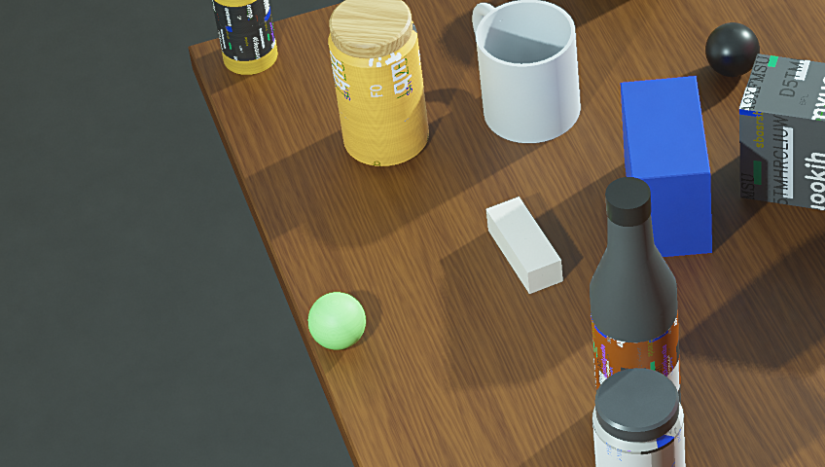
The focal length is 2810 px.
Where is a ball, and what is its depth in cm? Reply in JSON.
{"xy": [337, 321], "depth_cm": 206.9}
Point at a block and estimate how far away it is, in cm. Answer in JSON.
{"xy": [524, 245], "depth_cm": 212.3}
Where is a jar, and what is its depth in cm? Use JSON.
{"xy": [378, 81], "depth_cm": 215.6}
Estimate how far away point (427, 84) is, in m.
2.291
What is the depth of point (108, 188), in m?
3.148
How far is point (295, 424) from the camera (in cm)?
288.2
